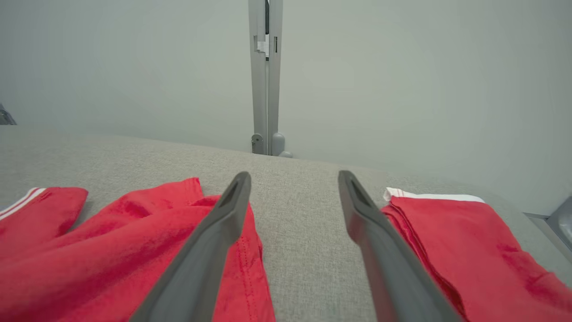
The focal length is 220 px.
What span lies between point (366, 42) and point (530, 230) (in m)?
0.457

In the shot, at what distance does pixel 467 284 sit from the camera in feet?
0.474

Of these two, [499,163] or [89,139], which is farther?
[499,163]

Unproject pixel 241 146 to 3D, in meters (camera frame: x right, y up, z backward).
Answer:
(-0.139, 0.042, -0.713)

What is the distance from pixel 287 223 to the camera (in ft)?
0.781

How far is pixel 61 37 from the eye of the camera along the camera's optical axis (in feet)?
1.937

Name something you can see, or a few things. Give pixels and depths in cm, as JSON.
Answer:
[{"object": "garment", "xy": [111, 250], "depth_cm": 16.0}]

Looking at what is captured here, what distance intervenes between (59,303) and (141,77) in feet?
2.126

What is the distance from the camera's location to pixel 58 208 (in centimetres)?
20.8

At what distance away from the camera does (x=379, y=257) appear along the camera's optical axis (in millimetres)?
65

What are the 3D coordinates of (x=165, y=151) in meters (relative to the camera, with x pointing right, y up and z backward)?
(-0.194, 0.014, -0.355)

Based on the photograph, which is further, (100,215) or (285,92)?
(285,92)

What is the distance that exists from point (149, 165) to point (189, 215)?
158mm

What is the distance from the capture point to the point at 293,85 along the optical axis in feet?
1.937

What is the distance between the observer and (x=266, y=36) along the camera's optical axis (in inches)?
20.98

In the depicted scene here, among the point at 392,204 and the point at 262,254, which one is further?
the point at 392,204

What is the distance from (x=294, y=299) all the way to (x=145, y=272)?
0.118m

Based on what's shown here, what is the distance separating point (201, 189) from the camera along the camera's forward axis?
258 millimetres
